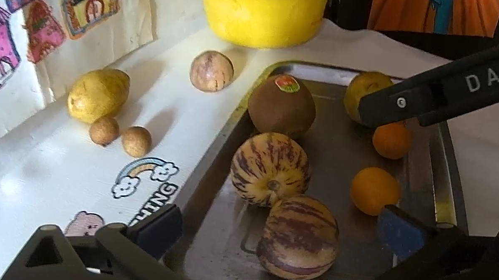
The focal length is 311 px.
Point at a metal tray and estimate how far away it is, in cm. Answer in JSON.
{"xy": [441, 172], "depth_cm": 23.9}
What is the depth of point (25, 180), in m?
0.210
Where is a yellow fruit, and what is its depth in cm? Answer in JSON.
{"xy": [98, 94], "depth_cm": 25.6}
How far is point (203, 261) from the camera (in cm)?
18.1
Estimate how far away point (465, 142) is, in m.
0.285
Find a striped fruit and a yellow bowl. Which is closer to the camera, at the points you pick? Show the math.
Striped fruit: at (211, 71), depth ≈ 31.8 cm
Yellow bowl: at (265, 14), depth ≈ 35.9 cm
Compare the depths: 31.8 < 35.9
Answer: striped fruit
